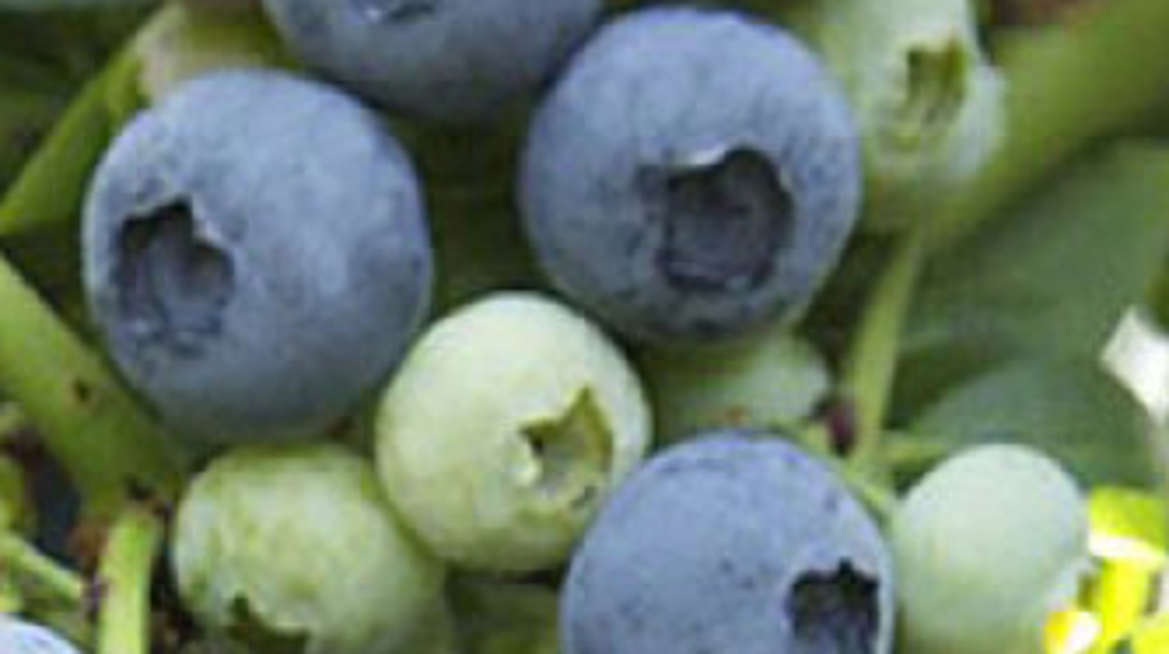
Camera distance of the unripe green blueberry at <509, 431>? Report lengths in millimetres. Roughly is fine. Return JSON.
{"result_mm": 294}

For this image, determine the depth of the spot at pixel <162, 540>. Report lengths in millimetres. Roughly is fine. Return JSON.
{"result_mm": 303}

how far away is the spot at pixel <162, 564> from the camera in this shot
Report lengths in millimetres. Roughly is fine. Return JSON.
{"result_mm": 304}

Is distance camera to the spot at pixel <502, 428> smaller than 500mm? Return JSON.
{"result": true}

